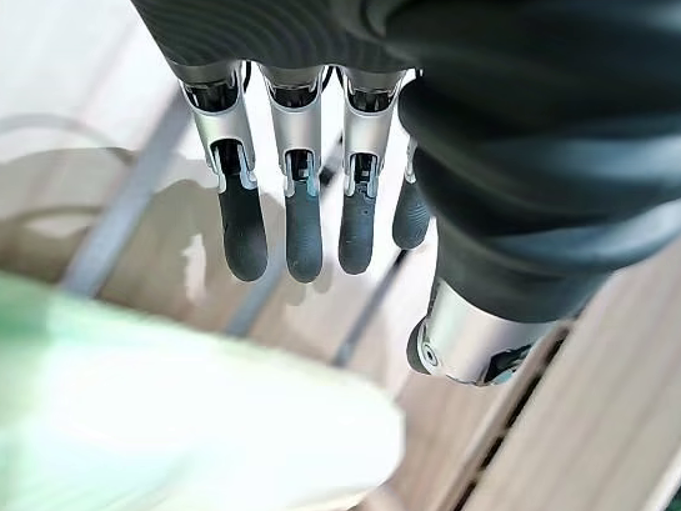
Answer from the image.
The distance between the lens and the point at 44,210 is 7.2 inches.
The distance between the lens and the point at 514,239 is 2.7 inches.
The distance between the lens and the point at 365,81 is 4.7 inches.
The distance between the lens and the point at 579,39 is 1.8 inches.
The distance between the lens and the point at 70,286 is 7.7 inches.
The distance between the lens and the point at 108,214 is 7.6 inches.
